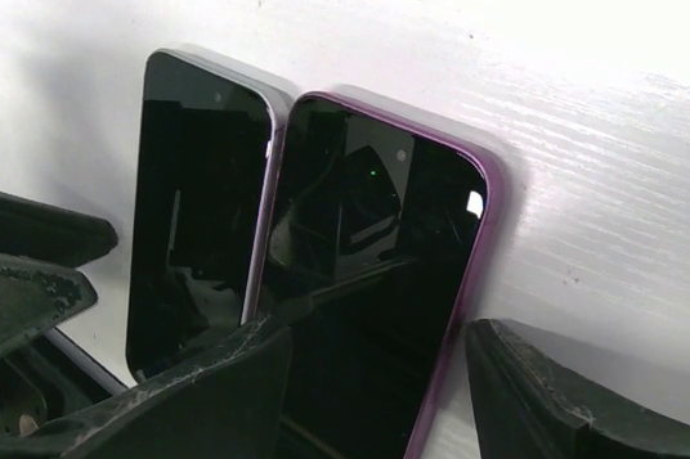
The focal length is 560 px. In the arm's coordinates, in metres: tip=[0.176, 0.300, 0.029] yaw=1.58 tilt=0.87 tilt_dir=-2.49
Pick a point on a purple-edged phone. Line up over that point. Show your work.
Purple-edged phone: pixel (389, 188)
Going straight down, the gripper lands at: (402, 319)
Offset right in the picture ≈ -0.004 m
Offset up in the picture ≈ 0.037 m
Picture right, in the arm's axes = (cos(yaw), sin(yaw)) = (cos(1.58), sin(1.58)) = (-0.009, 1.000)
Picture up, in the arm's axes = (-sin(yaw), cos(yaw)) = (-1.000, -0.009)
Move = offset right × picture right + offset up × picture up = -0.004 × (-0.009, 1.000) + 0.037 × (-1.000, -0.009) = (-0.037, -0.004) m
New position = tip + move = (0.176, 0.300) + (-0.037, -0.004) = (0.139, 0.296) m
Length of the move = √((-0.037)² + (-0.004)²) = 0.037 m
Lined up to begin with (within 0.02 m)? 0.037 ≥ 0.02, so no
